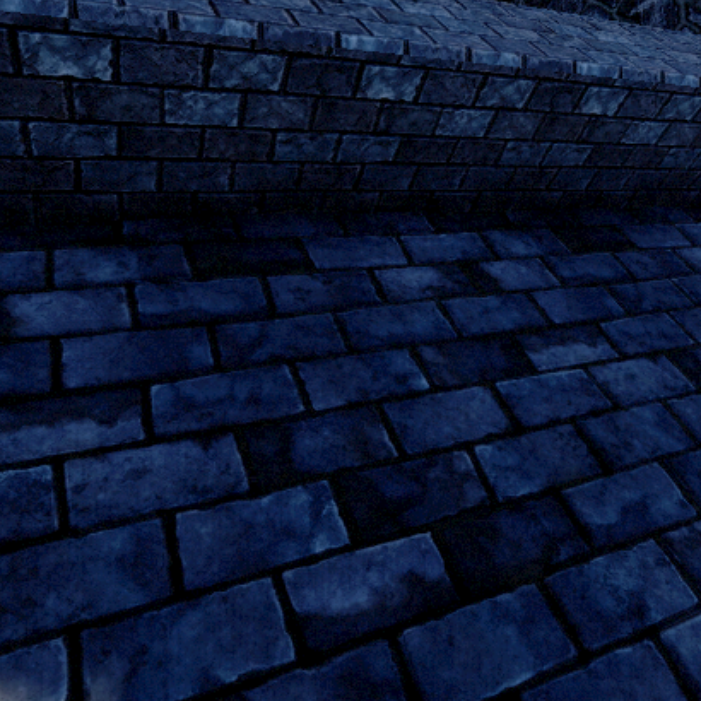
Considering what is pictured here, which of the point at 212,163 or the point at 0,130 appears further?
the point at 212,163

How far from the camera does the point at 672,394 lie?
3057 mm

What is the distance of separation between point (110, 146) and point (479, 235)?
2269 millimetres

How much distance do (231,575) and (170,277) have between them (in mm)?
1415

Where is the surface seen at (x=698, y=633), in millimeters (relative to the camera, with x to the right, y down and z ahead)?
(1268, 1028, 2165)

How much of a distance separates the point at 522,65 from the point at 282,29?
4.54 feet

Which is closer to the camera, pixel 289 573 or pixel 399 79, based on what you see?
pixel 289 573

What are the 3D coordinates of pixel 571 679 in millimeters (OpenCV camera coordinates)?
(721, 1076, 1928)

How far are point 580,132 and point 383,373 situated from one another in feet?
7.28

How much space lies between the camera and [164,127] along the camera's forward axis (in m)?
2.44

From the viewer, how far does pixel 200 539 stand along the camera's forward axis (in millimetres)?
1860

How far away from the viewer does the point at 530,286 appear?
3.36 meters

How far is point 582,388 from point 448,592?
1.37m

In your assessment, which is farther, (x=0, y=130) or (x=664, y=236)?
(x=664, y=236)

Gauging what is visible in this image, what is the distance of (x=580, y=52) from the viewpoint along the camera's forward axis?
3270 millimetres

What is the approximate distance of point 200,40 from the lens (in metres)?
2.21

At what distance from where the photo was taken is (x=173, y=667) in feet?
5.28

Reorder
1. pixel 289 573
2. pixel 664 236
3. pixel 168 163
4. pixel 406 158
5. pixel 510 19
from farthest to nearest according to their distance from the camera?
pixel 664 236 > pixel 510 19 > pixel 406 158 > pixel 168 163 > pixel 289 573

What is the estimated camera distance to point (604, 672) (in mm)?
1977

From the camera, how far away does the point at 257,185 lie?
2.90 metres

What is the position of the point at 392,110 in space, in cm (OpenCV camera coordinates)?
(22, -128, 285)

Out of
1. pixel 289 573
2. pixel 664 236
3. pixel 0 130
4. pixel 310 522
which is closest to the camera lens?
pixel 289 573

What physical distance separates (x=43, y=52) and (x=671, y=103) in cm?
371
